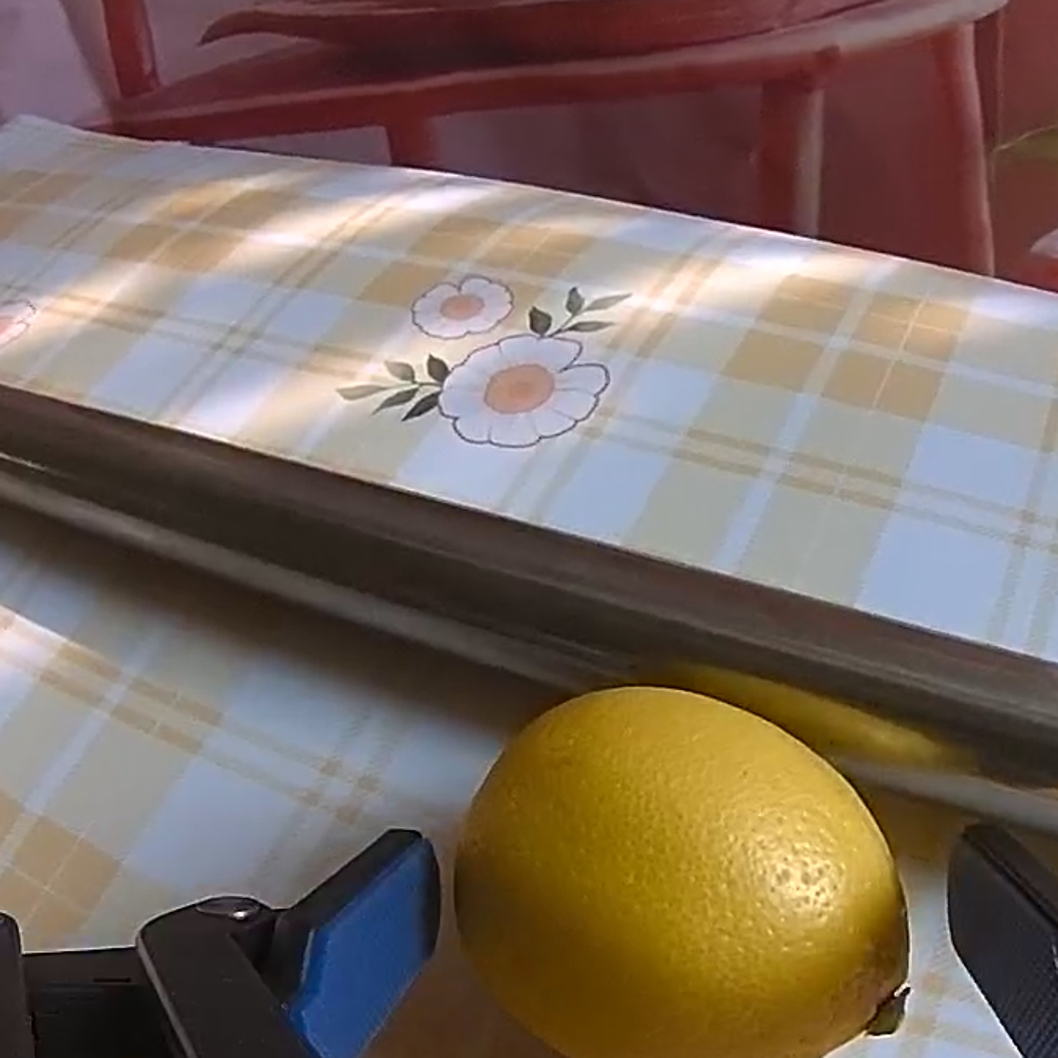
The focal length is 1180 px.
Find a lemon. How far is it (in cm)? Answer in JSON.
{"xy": [673, 889], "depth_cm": 14.0}
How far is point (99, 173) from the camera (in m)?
0.381
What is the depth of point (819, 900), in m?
0.143
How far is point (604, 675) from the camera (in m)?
0.198
